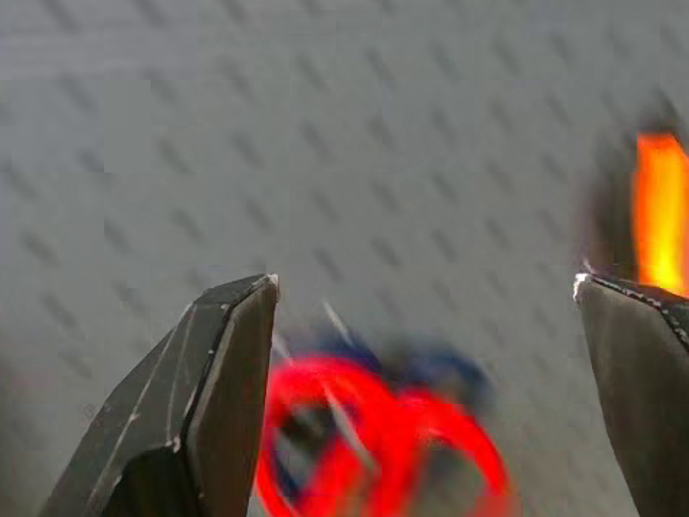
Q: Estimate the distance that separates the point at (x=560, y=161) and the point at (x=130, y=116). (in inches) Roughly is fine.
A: 7 in
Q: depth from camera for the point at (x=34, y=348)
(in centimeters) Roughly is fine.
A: 24 cm
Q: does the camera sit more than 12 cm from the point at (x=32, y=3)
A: yes
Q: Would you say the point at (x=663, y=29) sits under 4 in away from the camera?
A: no
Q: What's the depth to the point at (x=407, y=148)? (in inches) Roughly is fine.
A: 9 in
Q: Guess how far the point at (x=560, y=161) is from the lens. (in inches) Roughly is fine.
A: 9 in
